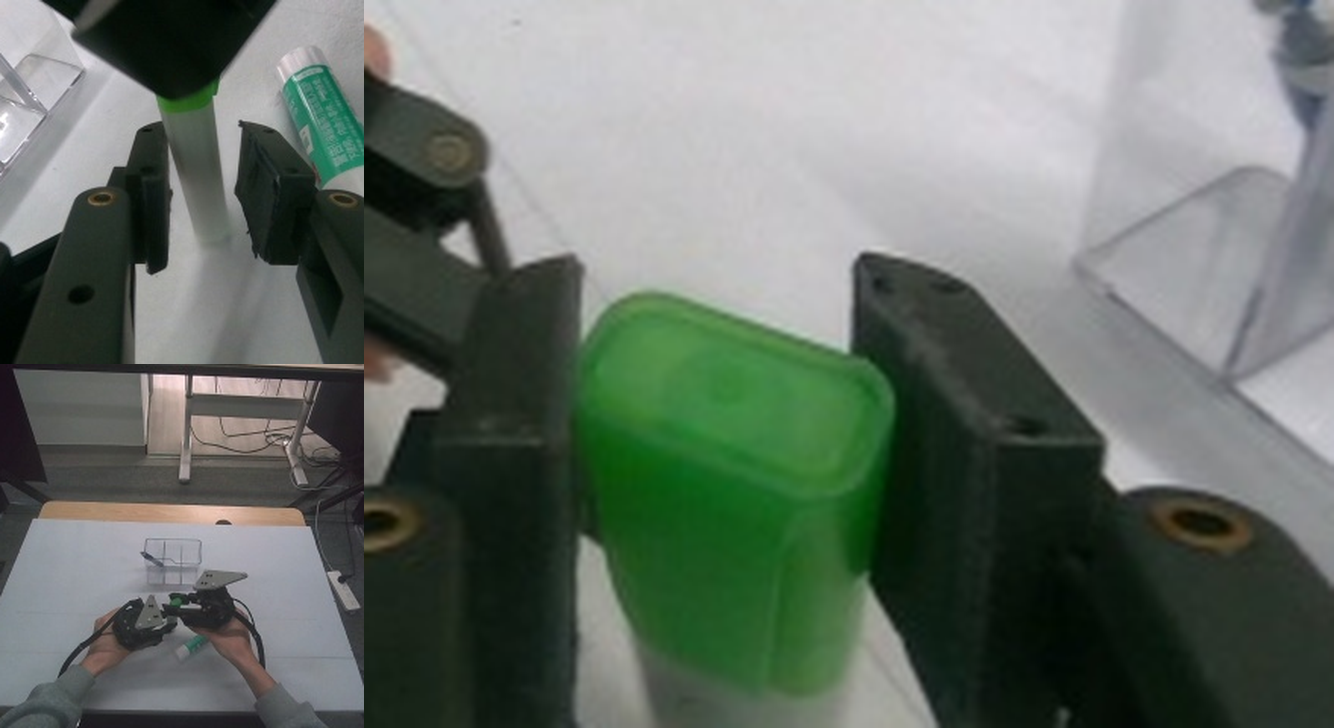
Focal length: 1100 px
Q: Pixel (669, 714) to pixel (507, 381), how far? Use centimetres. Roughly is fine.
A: About 6 cm apart.
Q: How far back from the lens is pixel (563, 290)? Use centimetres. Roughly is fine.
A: 9 cm.
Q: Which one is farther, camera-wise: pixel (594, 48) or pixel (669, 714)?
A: Pixel (594, 48) lies farther out.
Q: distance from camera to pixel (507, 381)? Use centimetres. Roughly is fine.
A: About 8 cm.
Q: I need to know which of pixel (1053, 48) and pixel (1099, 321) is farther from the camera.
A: Farther: pixel (1053, 48)
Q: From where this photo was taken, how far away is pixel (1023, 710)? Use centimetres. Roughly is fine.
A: 8 cm.
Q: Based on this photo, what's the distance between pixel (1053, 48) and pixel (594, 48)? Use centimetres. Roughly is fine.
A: Estimated: 13 cm.
